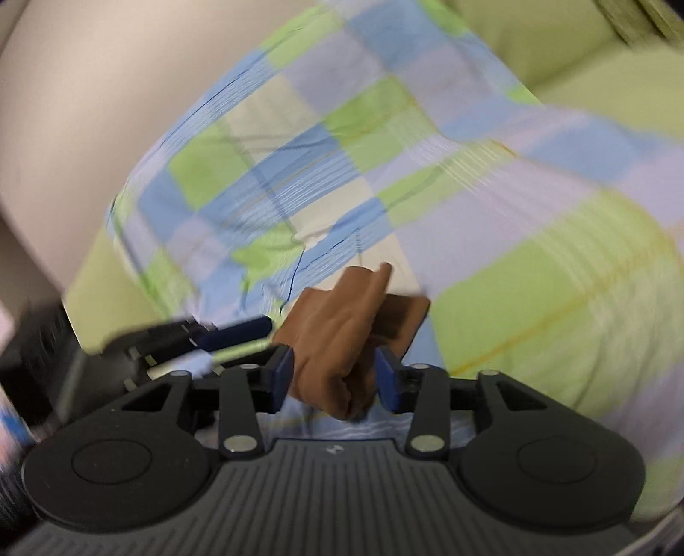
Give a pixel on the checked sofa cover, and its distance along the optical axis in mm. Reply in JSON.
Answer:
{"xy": [428, 171], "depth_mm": 420}

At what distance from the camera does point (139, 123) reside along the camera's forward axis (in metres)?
0.828

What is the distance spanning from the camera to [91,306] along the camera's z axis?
2.882 feet

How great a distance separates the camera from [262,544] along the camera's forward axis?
3.3 centimetres

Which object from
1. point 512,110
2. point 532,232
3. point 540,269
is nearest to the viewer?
point 540,269

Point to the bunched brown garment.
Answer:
[342,325]

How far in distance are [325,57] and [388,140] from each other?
8.26 inches

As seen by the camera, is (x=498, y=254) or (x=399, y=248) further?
(x=399, y=248)

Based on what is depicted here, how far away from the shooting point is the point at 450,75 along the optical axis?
477mm

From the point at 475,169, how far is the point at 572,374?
27.8 cm

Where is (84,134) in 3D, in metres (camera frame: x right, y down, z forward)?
(-0.980, -0.565, 0.848)

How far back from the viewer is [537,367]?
14.7 cm

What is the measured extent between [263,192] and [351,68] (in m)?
0.305

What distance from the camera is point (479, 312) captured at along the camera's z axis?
0.658 feet

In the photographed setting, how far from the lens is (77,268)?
1114 mm

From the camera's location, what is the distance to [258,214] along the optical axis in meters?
0.637

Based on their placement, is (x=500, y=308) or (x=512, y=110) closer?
(x=500, y=308)

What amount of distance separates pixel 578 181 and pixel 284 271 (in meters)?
0.457

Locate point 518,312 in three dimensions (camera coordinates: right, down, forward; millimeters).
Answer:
(113, 20, 177)
